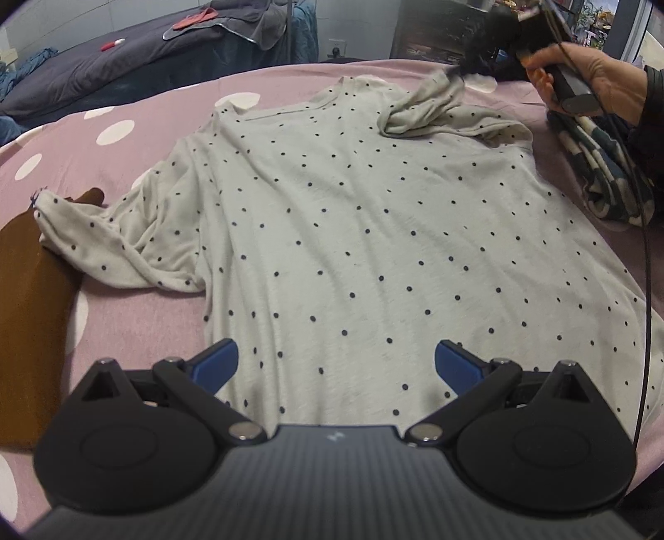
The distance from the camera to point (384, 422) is 172 mm.
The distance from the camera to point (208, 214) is 261 mm.
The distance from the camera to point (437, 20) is 740 mm.
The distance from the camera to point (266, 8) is 653 mm.
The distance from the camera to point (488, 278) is 227 mm.
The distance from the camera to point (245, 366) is 192 mm.
